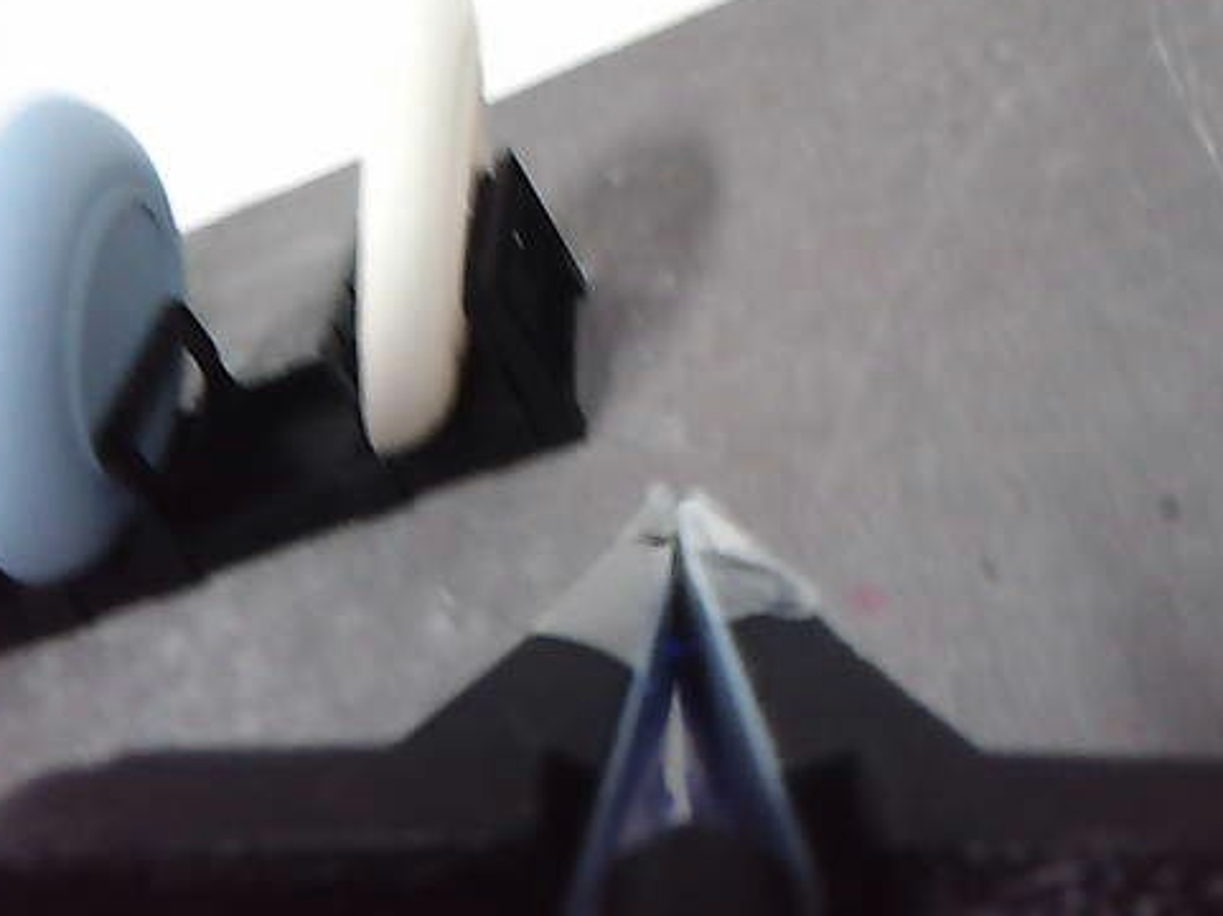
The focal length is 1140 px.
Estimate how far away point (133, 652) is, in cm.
46.5
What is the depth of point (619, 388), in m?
0.474
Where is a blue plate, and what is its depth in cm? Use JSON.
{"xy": [67, 260], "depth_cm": 42.2}
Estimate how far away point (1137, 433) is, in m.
0.348
